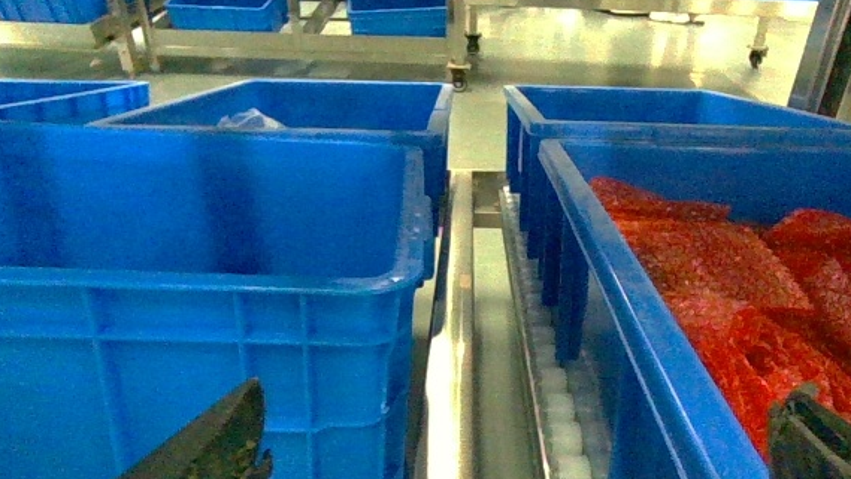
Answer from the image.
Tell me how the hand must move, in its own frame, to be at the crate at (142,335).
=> You'd move 148 mm left, 87 mm down and 129 mm forward.
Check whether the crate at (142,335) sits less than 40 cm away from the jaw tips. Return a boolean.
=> true
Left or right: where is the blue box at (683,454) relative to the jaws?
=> Hmm, right.
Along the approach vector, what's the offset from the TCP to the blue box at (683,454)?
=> 51 mm more.
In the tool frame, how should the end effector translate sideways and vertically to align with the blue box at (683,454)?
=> Move 58 mm right and 71 mm down.
